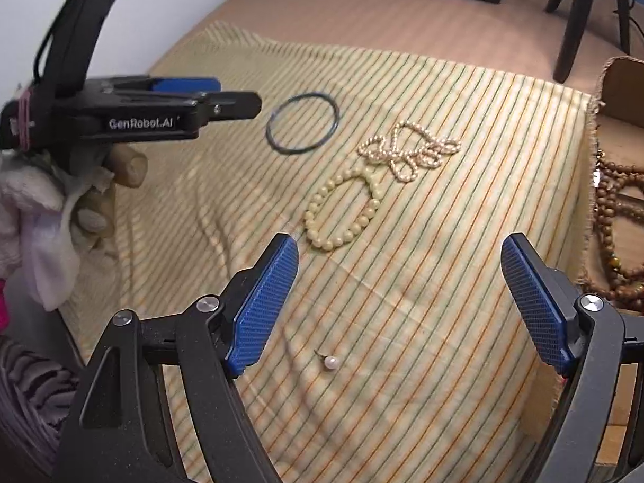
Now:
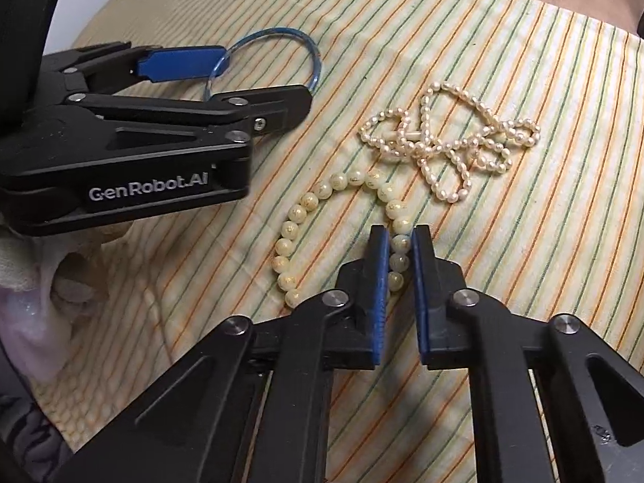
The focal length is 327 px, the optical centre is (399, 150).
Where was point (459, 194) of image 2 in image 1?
[411, 177]
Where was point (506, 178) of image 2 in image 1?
[438, 169]
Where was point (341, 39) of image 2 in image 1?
[348, 97]
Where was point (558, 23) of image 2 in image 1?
[484, 79]
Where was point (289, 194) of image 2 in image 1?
[319, 181]
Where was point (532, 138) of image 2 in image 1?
[455, 148]
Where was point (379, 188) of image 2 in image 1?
[367, 177]
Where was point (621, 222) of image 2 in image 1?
[513, 193]
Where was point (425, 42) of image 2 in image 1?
[397, 98]
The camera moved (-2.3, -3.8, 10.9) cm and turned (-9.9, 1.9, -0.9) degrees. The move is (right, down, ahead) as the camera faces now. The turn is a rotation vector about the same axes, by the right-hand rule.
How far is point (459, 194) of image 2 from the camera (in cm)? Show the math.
In image 1: (411, 177)
Lens distortion: small
Without the rotation = (411, 177) rotated by (9.9, -1.9, 0.9) degrees = (400, 120)
Shift in y = 120 − 194 = -74 px
Pixels from centre = 120 − 150 = -30 px
Depth = (focal length × move down − pixels from centre × move ahead) / shift = (327 × (-3.8) − (-30) × 10.9) / (-74) = (-1242.6 − (-327)) / (-74) = -915.6 / (-74) = 12.4 cm
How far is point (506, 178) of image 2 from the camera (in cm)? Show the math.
In image 1: (438, 169)
Lens distortion: small
Without the rotation = (438, 169) rotated by (9.9, -1.9, 0.9) degrees = (427, 113)
Shift in x = 427 − 506 = -79 px
Pixels from centre = 427 − 399 = 28 px
Depth = (focal length × move right − pixels from centre × move ahead) / shift = (327 × (-2.3) − 28 × 10.9) / (-79) = (-752.1 − 305.2) / (-79) = -1057.3 / (-79) = 13.4 cm
